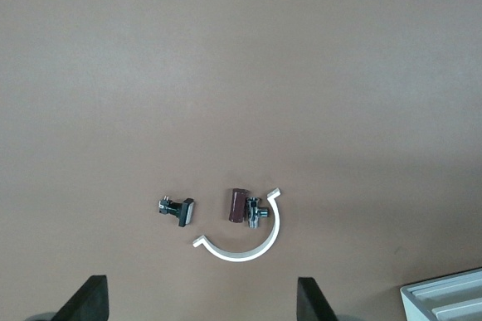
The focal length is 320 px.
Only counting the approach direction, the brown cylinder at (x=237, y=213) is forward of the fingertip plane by 43.9 cm.
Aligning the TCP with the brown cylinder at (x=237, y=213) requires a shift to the right.
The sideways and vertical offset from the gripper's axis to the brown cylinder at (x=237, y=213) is 3.8 cm right and 5.2 cm down.
